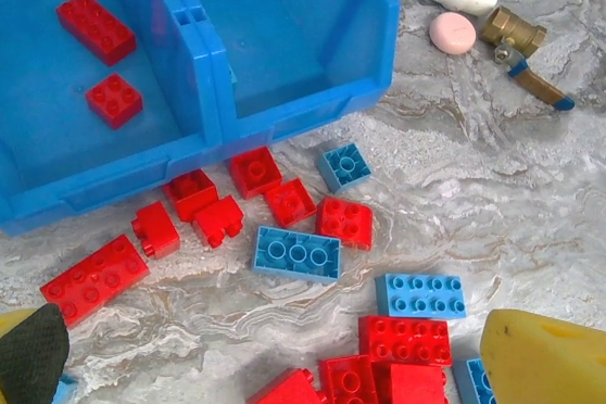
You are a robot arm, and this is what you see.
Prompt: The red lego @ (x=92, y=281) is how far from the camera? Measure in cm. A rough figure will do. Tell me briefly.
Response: From the lens, the red lego @ (x=92, y=281) is about 28 centimeters away.

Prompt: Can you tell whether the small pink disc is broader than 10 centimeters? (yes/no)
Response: No

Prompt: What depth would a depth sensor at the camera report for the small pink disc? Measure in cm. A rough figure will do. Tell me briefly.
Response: The small pink disc appears at a camera distance of 44 centimeters.

